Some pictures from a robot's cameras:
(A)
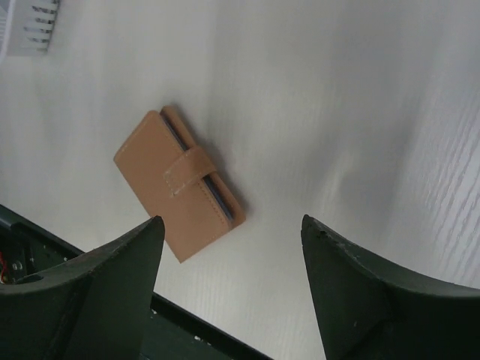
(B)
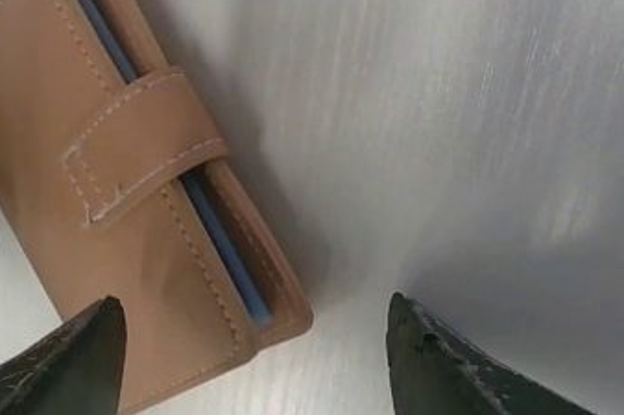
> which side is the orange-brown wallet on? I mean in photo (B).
left
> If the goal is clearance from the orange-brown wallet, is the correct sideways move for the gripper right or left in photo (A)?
right
